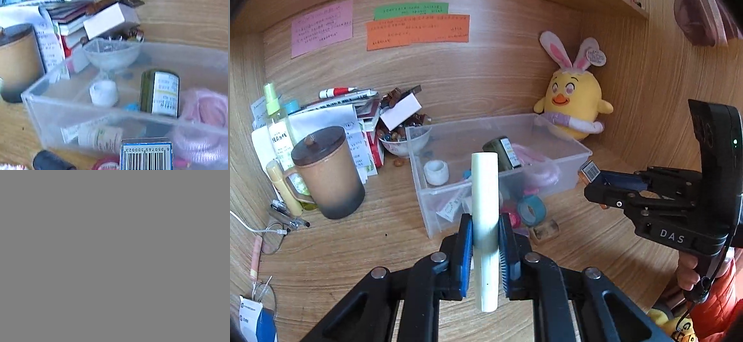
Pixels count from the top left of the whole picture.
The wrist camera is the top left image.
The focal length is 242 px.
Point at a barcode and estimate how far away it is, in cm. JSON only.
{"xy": [146, 161], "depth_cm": 12.0}
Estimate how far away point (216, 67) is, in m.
0.30
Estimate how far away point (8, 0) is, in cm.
42.5
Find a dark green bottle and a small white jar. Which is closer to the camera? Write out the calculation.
Dark green bottle: at (160, 92), depth ≈ 23.7 cm
Small white jar: at (104, 92), depth ≈ 31.5 cm
Compare the depths: 23.7 < 31.5
Closer: dark green bottle
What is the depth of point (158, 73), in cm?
24.2
